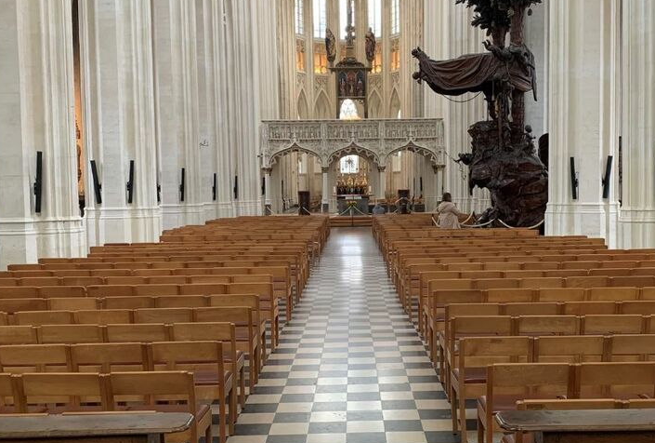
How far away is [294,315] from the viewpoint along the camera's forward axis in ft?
36.1

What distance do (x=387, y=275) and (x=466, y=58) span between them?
683cm

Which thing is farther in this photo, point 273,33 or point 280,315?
point 273,33

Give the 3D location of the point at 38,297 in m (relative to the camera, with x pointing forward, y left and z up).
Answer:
(7.37, 2.91, -0.77)

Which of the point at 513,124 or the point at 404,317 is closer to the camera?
the point at 404,317

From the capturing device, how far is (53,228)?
12.1m

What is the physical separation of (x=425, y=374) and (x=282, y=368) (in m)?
1.53

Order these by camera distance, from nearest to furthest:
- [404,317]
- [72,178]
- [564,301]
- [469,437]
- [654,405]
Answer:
1. [654,405]
2. [469,437]
3. [564,301]
4. [404,317]
5. [72,178]

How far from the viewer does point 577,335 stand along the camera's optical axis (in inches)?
195

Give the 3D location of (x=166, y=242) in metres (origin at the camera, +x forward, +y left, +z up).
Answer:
(14.53, 3.22, -0.42)

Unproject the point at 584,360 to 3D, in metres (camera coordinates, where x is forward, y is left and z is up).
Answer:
(5.03, -1.86, -1.00)

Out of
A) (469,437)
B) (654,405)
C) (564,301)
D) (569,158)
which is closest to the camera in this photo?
(654,405)

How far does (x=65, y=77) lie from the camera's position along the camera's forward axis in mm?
12908

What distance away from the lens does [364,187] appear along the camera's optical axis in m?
49.3

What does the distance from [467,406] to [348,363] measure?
190 centimetres

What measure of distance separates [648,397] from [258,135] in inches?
1341

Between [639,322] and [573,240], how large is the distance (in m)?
7.67

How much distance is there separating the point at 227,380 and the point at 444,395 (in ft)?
7.06

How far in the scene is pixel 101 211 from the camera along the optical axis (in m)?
16.3

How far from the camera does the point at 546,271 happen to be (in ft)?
27.2

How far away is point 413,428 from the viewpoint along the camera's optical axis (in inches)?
216

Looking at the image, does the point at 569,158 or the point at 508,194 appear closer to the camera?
the point at 569,158

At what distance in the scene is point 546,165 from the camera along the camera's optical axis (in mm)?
20946
